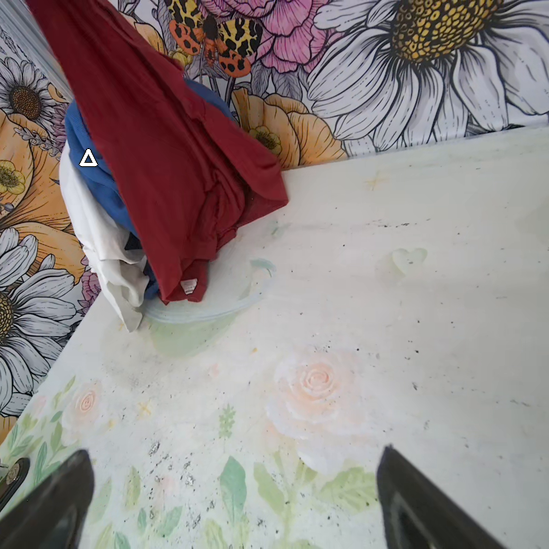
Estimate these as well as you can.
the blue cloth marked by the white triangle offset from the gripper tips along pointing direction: 36.5cm
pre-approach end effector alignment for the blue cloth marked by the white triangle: left by 18.3cm, up by 5.1cm
